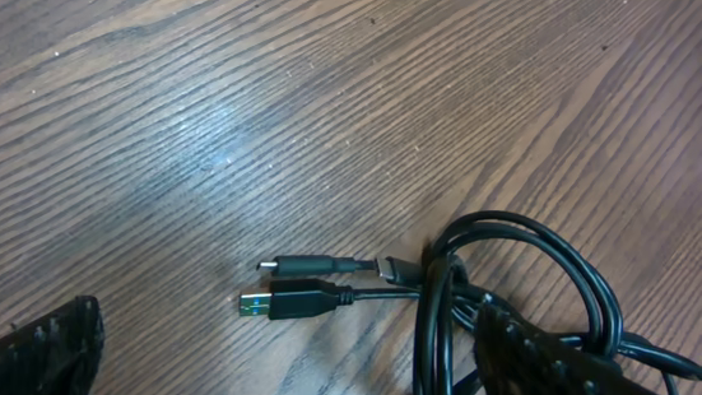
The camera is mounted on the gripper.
Input: How much farther forward along the gripper's axis is the stiff plugs at <301, 300> than the fingertips? Report lengths in mm.
Output: Roughly 57 mm
Input: How far sideways must you move the gripper to be aligned with the stiff plugs at <301, 300>? Report lengths in mm.
Output: 3 mm right
